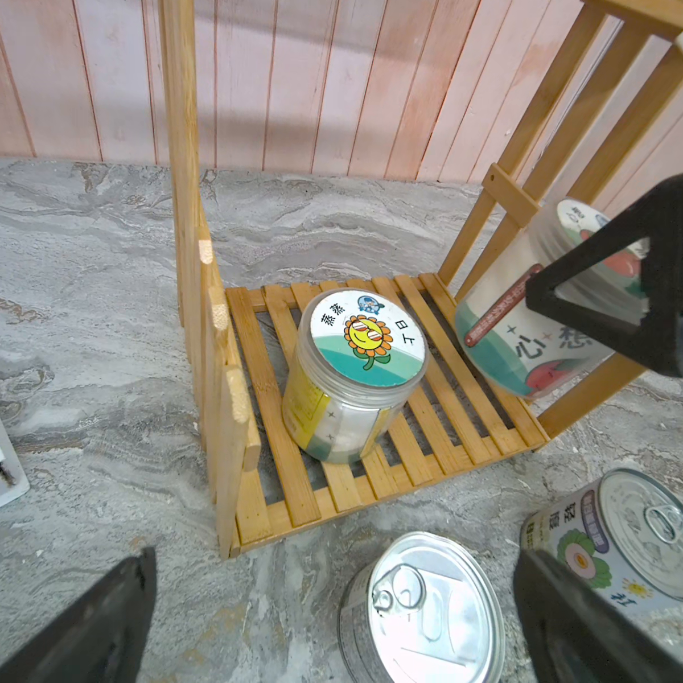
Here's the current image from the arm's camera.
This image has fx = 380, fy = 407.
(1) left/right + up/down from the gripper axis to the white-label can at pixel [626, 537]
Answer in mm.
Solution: Right: 174 mm, then down: 108 mm.
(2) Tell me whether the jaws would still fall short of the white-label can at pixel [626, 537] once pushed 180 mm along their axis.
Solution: No.
